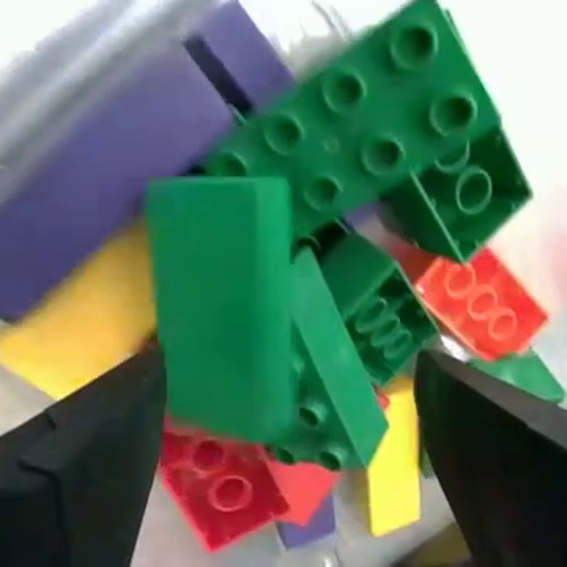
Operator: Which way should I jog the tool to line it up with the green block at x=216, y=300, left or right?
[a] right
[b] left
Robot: [b] left
